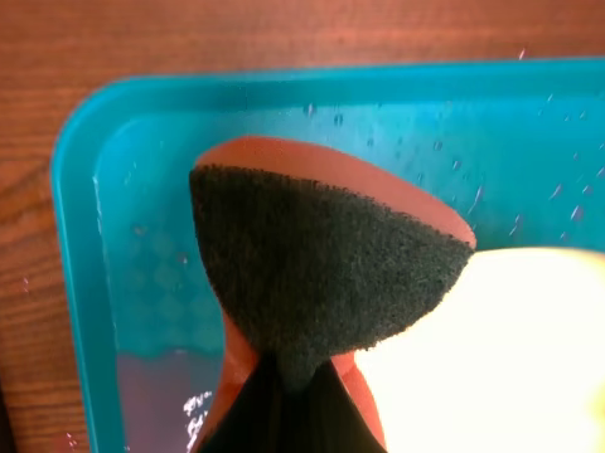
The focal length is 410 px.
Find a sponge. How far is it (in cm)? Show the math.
Location: (332, 262)
Opposite edges: (216, 295), (443, 294)
Size in pixels = sqrt((443 - 216)**2 + (295 - 294)**2) = 227 px
Physical size ~ 4.7 cm
Distance from the camera = focal length * physical size / size in pixels = 410 * 4.7 / 227 = 8.5 cm
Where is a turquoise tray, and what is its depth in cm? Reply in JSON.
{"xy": [547, 144], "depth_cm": 22.3}
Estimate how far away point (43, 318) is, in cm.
21.6
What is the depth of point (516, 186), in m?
0.225
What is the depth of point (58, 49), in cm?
19.7
